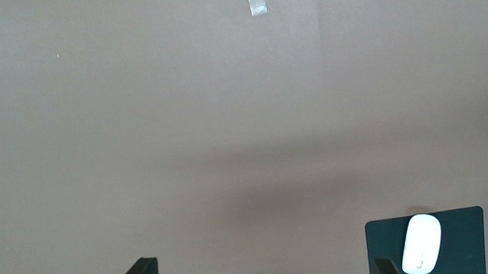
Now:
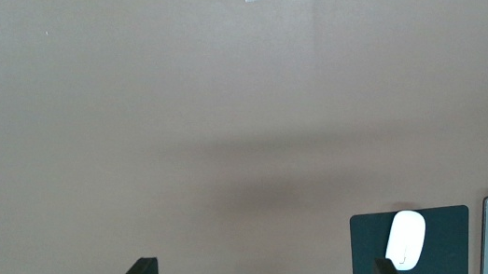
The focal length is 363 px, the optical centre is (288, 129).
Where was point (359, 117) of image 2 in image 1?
[369, 124]
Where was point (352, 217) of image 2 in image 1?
[367, 223]
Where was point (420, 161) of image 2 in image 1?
[432, 165]
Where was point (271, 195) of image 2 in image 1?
[286, 205]
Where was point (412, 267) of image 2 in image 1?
[430, 270]
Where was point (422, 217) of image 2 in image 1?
[437, 220]
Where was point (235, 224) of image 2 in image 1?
[251, 236]
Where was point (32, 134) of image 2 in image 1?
[45, 156]
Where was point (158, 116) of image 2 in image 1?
[169, 133]
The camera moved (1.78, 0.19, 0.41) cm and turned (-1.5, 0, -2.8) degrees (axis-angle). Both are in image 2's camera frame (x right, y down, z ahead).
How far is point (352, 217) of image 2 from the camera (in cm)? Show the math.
Match in image 1: (367, 223)
Lens distortion: small
Corrected for the turn = (367, 223) rotated by (1.5, 0, 2.8) degrees = (362, 217)
Disparity in x = 362 - 352 = 10 px
Pixels from centre = 362 - 288 = 74 px
Depth = (focal length * move right - pixels from centre * move ahead) / disparity = (363 * 1.78 - 74 * 0.41) / 10 = (646.14 - 30.34) / 10 = 615.8 / 10 = 61.6 cm
